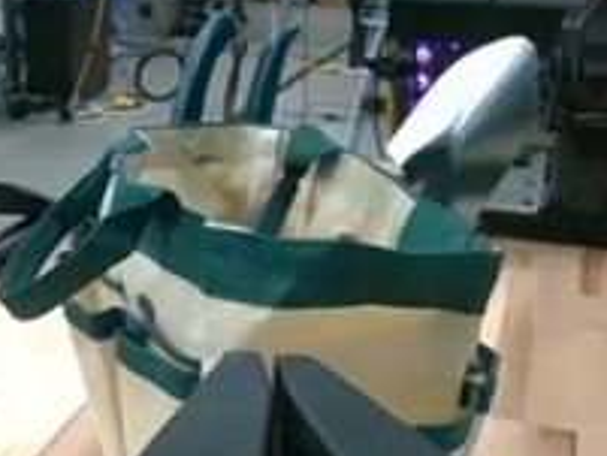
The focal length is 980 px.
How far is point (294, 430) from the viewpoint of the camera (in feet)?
0.296

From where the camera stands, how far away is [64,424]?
47.4cm

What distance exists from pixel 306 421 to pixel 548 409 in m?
0.470

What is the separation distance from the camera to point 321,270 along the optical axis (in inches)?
10.68

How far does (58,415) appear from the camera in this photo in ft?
1.579

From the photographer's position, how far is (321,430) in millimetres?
85

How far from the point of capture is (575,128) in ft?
2.497

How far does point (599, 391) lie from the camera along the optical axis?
0.554m

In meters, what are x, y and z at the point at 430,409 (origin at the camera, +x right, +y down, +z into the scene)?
(0.037, 0.054, 0.297)

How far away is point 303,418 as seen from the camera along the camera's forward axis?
8.9cm

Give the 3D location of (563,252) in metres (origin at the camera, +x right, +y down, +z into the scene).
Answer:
(0.188, 0.018, 0.749)

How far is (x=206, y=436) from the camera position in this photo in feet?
0.270

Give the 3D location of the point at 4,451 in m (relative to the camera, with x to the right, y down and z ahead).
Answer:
(-0.141, 0.105, 0.447)
